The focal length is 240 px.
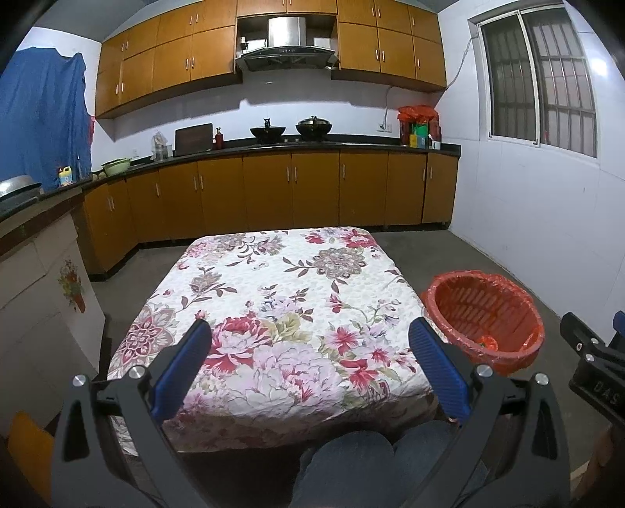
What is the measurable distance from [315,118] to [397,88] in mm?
1120

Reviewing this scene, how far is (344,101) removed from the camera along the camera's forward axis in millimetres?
2029

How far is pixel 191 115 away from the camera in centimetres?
191.3

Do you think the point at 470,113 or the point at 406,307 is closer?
the point at 406,307

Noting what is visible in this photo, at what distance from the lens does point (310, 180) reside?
1820 mm

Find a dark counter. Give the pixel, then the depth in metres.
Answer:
(312, 144), 1.720 metres

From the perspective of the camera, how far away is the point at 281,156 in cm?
171.7

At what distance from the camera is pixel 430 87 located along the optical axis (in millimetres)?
1782

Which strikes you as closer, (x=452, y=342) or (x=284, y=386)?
(x=284, y=386)

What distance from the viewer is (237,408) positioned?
244 millimetres

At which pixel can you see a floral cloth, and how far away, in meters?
(281, 296), 0.445 meters

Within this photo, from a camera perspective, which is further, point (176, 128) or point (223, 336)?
point (176, 128)

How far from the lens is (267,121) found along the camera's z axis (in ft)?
5.73

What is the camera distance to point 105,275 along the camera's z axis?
137.3cm

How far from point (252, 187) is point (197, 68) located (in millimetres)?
1251

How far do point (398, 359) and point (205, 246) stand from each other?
0.59 meters

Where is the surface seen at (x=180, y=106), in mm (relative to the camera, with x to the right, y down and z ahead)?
(-1341, -1533, 1845)

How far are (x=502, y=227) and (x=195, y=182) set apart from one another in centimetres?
245.2

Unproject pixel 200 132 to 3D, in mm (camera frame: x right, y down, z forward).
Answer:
(-1088, -1211, 1970)
